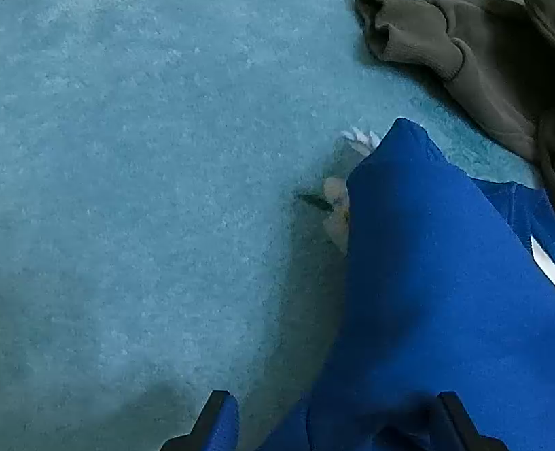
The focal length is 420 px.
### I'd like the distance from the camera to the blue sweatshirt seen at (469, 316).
0.146 m

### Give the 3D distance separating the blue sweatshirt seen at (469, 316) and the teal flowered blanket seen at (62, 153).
0.177 m

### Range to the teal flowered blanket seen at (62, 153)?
0.157 m

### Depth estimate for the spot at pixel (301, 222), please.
0.184 m

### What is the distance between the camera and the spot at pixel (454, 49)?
0.228 m

